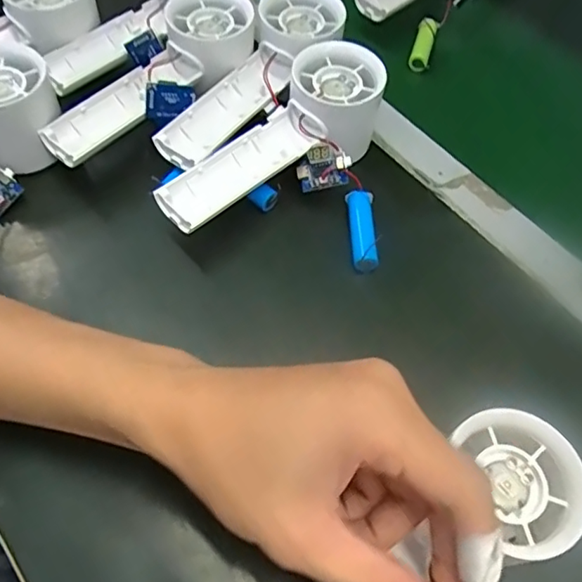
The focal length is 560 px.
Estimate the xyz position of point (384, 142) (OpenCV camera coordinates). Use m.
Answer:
(0.064, -0.102, 0.385)

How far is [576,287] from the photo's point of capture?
34.0 cm

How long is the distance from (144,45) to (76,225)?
129mm

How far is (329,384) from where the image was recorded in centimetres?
19.6

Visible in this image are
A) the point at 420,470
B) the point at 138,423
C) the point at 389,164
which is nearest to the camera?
the point at 420,470

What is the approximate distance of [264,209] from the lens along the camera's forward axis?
34.5 centimetres

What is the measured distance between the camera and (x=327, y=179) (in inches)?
13.35

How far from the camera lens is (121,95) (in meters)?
0.357

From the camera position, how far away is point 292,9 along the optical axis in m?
0.380

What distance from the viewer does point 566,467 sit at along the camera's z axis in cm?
22.7

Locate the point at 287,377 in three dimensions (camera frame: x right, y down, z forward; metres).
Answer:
(-0.001, 0.032, 0.207)

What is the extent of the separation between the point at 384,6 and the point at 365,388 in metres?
0.362

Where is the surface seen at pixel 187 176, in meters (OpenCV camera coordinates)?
(-0.060, -0.066, 0.323)

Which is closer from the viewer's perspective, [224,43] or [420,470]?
[420,470]

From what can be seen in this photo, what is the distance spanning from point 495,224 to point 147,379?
0.250 metres

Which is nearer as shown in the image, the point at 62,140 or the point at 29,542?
the point at 29,542

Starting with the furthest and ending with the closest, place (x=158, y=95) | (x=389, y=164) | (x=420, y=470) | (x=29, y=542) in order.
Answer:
1. (x=389, y=164)
2. (x=158, y=95)
3. (x=29, y=542)
4. (x=420, y=470)

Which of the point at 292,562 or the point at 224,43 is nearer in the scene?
the point at 292,562

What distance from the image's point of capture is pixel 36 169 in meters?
0.356

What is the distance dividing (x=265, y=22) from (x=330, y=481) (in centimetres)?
30.3

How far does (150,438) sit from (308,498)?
0.064 m

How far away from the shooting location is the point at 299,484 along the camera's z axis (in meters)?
0.180

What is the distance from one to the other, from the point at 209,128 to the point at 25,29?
0.149 meters
